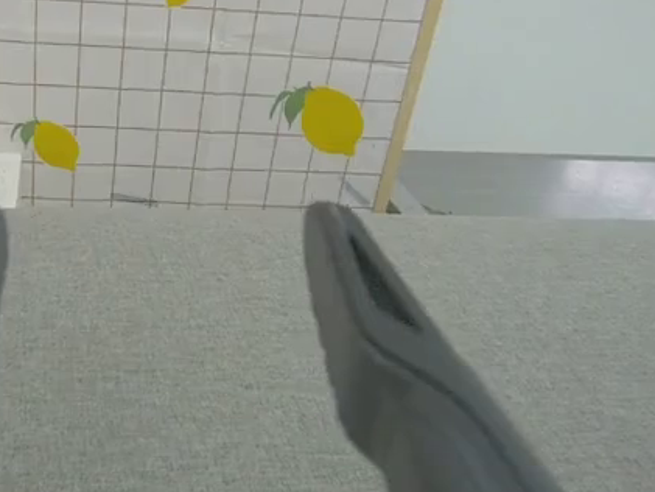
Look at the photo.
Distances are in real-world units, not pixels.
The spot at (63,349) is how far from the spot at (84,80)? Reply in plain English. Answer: Roughly 24.2 inches.
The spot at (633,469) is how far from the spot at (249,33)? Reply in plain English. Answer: Roughly 26.3 inches.
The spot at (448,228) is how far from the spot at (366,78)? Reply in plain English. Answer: Roughly 20.5 inches.
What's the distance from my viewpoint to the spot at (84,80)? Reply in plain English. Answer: 32.8 inches.
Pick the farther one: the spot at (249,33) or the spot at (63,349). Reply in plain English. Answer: That would be the spot at (249,33).
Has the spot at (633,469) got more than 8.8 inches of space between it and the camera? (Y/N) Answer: Y
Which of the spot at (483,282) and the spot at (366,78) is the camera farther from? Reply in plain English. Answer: I think the spot at (366,78).
